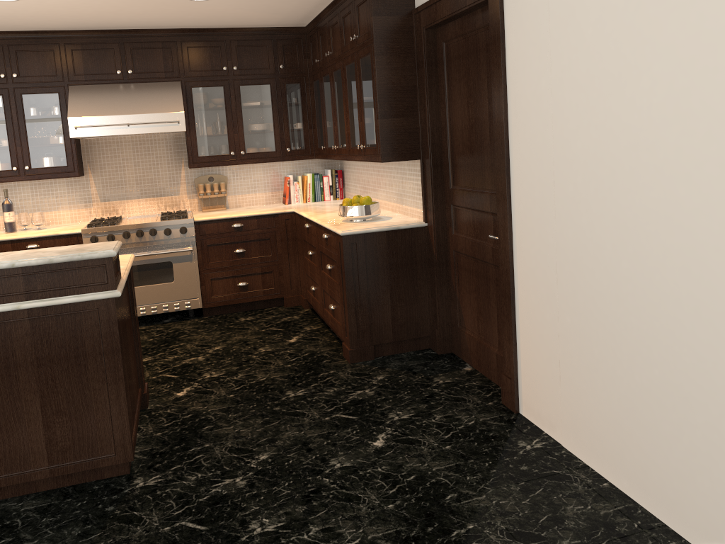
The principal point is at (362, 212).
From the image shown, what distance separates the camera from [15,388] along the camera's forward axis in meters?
2.74

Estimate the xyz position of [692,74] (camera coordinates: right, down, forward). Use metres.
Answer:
(1.07, -0.45, 2.02)

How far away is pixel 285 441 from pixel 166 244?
275 cm

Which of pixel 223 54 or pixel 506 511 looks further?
pixel 223 54

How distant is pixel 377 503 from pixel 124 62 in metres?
4.41

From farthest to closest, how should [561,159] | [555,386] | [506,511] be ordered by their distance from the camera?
[555,386] > [561,159] > [506,511]

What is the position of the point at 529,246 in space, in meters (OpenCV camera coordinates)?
(0.83, 0.17, 3.08)

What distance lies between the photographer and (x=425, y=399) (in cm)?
360

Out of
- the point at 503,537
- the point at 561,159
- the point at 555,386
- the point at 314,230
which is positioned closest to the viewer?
the point at 503,537

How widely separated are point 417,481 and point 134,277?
11.5 ft

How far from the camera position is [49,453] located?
9.20 feet

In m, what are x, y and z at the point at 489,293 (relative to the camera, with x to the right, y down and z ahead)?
(0.76, 0.48, 3.74)

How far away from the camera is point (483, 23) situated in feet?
11.3

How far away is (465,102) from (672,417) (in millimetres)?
2144

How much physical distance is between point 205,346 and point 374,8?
279 cm

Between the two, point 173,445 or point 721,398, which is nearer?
point 721,398

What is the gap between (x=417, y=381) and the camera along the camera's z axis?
3.86m

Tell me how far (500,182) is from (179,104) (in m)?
3.28

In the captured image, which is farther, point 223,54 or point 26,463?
point 223,54

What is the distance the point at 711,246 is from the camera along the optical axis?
2.02m

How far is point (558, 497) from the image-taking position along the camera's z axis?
2.56 m

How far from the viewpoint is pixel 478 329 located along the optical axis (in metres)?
3.92

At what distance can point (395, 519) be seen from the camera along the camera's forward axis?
2.49 meters
